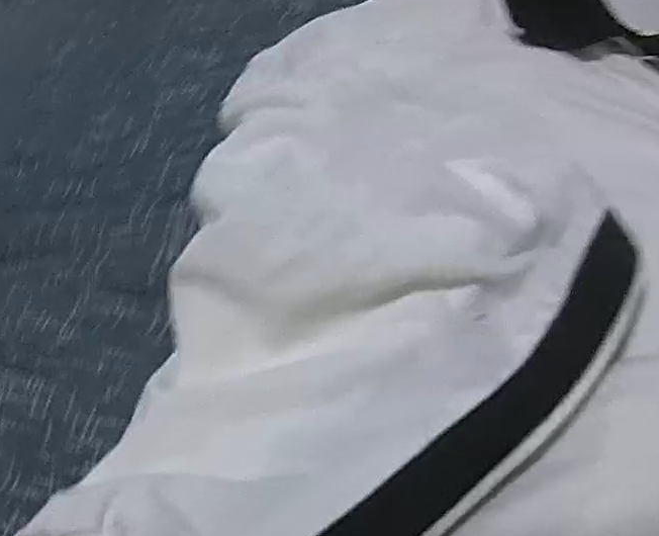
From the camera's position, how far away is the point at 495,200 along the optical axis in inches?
6.79

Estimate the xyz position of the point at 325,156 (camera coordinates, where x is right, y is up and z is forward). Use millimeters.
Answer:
(0, 35, 193)

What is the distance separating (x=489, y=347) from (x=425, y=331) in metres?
0.017

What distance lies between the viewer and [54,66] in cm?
32.4

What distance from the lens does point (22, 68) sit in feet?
1.108

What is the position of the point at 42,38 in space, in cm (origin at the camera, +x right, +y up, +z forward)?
(-17.2, 16.0, 35.7)

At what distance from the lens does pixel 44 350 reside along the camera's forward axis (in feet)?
0.634

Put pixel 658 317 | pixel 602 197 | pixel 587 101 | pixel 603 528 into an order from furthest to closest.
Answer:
1. pixel 587 101
2. pixel 602 197
3. pixel 658 317
4. pixel 603 528

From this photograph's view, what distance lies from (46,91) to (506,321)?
27.0 cm

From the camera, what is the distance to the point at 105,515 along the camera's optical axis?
13.2cm

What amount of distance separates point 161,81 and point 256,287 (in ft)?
0.506

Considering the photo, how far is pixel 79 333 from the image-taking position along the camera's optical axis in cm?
19.4

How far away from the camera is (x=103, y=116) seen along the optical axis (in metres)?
0.270

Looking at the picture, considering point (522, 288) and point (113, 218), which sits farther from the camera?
point (113, 218)

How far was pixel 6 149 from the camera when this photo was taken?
282mm

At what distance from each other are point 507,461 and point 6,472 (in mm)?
147

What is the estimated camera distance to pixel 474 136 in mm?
199

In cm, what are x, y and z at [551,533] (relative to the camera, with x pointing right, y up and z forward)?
(5.3, -5.7, 12.7)

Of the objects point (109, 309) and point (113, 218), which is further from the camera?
point (113, 218)

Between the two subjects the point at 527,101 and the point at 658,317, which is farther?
the point at 527,101

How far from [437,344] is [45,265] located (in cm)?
15.0

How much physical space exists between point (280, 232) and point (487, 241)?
56 mm

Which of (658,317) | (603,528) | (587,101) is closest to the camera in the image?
(603,528)
